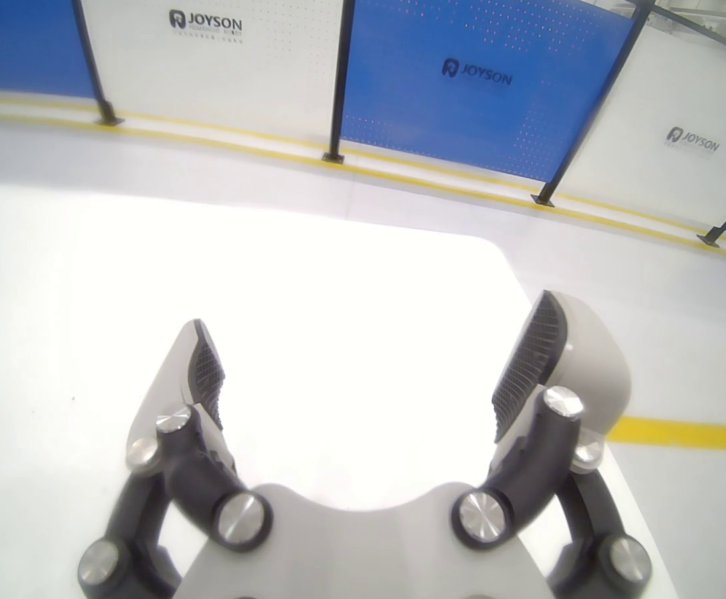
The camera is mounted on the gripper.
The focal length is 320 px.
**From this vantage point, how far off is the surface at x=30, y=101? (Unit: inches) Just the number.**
76.6

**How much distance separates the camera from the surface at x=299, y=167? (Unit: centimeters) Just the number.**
195.8

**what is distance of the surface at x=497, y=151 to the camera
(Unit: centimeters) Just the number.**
200.8

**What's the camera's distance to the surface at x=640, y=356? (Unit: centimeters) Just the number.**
131.5

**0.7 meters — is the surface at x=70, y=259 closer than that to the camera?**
Yes.

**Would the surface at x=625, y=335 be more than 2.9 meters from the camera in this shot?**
No.

